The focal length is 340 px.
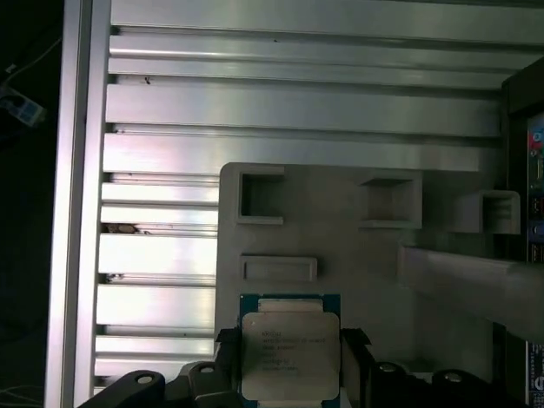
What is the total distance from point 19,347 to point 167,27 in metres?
1.193

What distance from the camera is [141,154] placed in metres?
0.272

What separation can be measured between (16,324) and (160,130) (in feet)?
3.698

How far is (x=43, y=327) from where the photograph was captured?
1045 mm

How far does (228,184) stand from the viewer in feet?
0.865

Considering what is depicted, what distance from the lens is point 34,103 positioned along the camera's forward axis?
1054mm

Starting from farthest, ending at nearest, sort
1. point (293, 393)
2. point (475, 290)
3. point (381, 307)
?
point (381, 307) > point (475, 290) > point (293, 393)

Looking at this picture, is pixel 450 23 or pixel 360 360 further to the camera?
pixel 450 23

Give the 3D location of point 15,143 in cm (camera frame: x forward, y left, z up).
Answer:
(105.9, 80.1, 18.8)

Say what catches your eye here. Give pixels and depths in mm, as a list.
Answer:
- grey post (466, 279): 178 mm
- low bar (279, 269): 253 mm

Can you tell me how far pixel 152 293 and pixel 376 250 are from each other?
7.01 inches

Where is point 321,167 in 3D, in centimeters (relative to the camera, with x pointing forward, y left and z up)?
(26.9, -3.9, 2.9)

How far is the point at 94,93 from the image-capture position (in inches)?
10.72

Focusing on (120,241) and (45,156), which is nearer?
(120,241)

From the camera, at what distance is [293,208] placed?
0.266 metres

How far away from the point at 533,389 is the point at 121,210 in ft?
1.123

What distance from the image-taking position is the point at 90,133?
0.271 metres

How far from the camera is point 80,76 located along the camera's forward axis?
0.273 meters
